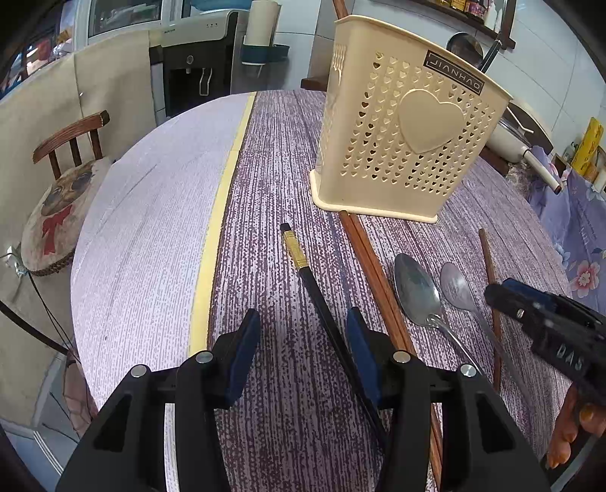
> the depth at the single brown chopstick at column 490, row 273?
18.0 cm
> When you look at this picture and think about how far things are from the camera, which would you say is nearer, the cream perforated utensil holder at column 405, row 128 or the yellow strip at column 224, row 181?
the cream perforated utensil holder
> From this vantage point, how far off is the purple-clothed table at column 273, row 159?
23.4 cm
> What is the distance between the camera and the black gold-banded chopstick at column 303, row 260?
15.5 cm
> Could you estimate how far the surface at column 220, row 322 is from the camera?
12.3 cm
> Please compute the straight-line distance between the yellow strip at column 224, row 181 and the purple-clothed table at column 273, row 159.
6.4 cm
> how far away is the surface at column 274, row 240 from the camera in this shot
16.6 cm
